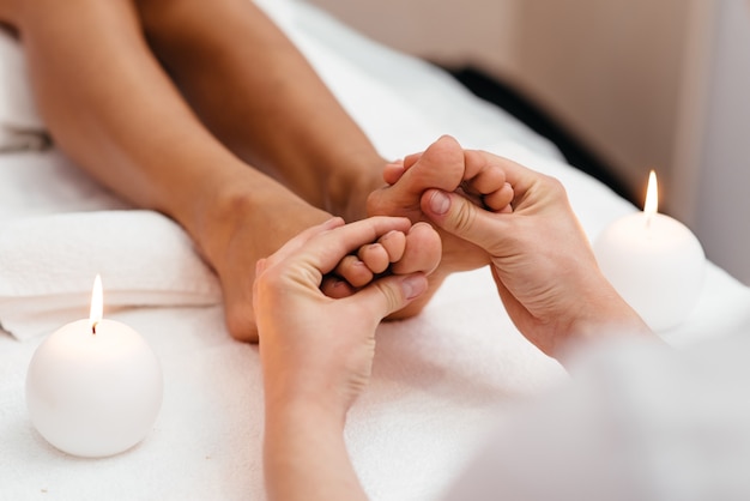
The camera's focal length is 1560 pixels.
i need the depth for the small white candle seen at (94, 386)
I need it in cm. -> 89.9
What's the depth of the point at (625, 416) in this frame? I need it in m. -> 0.664
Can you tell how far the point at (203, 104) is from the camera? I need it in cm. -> 125.0
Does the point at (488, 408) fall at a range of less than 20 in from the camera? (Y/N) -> N
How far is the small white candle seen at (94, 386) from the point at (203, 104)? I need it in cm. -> 40.2
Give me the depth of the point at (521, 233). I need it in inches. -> 38.0
